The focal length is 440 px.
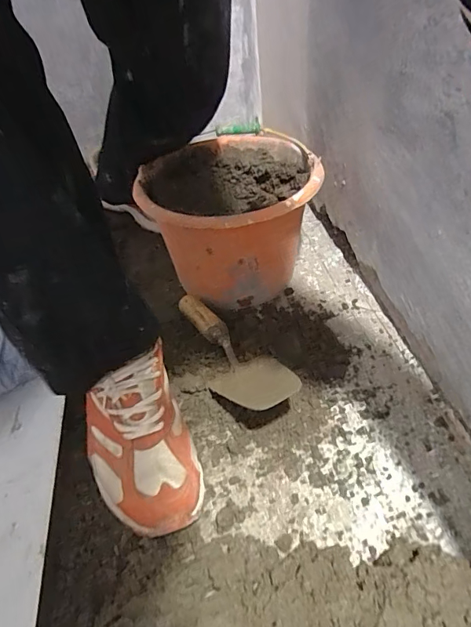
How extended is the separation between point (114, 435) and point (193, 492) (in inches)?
3.94

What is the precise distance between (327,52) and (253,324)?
0.431 m

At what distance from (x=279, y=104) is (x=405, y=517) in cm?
87.1

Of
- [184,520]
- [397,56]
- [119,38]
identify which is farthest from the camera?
[119,38]

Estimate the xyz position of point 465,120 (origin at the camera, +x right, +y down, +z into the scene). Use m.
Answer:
(0.209, -0.176, 0.399)

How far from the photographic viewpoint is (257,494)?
0.462 metres

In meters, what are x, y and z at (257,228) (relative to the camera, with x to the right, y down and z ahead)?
(0.028, -0.109, 0.564)

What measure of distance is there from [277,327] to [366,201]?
0.221 m

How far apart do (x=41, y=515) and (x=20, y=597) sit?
68mm

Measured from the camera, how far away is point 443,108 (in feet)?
1.398

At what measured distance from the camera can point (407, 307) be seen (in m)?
0.573

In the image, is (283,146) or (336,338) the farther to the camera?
(283,146)

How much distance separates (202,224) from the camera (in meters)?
0.560

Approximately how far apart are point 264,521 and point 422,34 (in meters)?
0.509

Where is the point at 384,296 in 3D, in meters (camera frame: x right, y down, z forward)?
(0.216, -0.024, 0.636)

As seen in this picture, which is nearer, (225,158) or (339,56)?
(339,56)

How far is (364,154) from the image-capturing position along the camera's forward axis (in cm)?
60.9

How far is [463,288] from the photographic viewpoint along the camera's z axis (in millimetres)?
445

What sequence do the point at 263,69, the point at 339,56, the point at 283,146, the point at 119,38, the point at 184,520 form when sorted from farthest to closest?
1. the point at 263,69
2. the point at 283,146
3. the point at 339,56
4. the point at 119,38
5. the point at 184,520

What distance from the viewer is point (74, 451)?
490 mm

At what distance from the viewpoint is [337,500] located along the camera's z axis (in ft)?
1.478

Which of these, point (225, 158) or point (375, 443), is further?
point (225, 158)

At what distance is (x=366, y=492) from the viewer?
0.453 meters
